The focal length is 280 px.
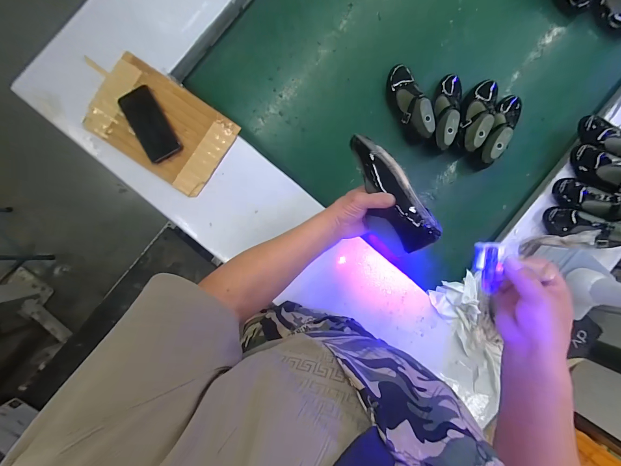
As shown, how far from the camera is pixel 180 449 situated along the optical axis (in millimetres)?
156

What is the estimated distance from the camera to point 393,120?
717 millimetres

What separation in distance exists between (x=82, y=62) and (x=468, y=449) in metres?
0.941

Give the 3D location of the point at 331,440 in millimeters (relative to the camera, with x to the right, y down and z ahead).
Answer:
(14, 136, 183)

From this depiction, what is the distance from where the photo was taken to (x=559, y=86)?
729 millimetres

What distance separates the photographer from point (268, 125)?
0.684m

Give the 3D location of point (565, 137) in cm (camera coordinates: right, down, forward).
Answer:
(67.7, -25.4, 73.8)

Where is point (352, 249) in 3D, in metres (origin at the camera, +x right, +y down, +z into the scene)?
(0.099, 0.039, 0.653)

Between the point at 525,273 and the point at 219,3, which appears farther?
the point at 219,3

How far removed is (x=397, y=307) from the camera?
65.8 cm

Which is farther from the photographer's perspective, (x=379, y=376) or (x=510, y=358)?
(x=510, y=358)

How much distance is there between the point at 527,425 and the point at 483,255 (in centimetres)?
20.2

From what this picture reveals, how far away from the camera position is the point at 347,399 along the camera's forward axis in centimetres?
22.2

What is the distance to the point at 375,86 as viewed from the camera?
27.98 inches

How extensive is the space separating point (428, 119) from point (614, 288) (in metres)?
0.467

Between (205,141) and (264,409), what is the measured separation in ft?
1.934

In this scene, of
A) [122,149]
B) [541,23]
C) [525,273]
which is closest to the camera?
[525,273]

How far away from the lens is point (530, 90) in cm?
70.4

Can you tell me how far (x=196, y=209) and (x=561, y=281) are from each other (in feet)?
2.161

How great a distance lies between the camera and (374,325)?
0.653 metres

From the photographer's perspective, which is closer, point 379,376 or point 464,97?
point 379,376

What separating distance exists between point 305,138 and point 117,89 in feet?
1.424

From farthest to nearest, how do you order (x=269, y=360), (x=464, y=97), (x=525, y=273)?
(x=464, y=97), (x=525, y=273), (x=269, y=360)
